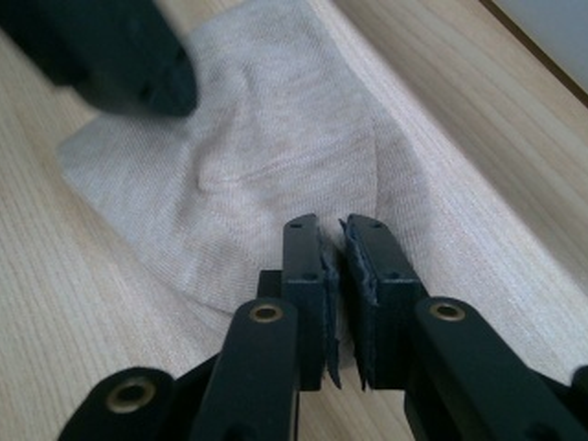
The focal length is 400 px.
The point at (383,254) and the point at (559,65): which one is nearer to the camera? Tell me briefly. Looks like the point at (383,254).
Depth to the point at (373,324), please. Tell me briefly. I'd say 2.6 in.
How far are the point at (383,254) and the point at (43,375) from each other? Tell me briefly. The distance is about 4.1 in.
How far is the point at (89,160) away from the point at (373,324)? Tell me briefly. About 4.3 in.
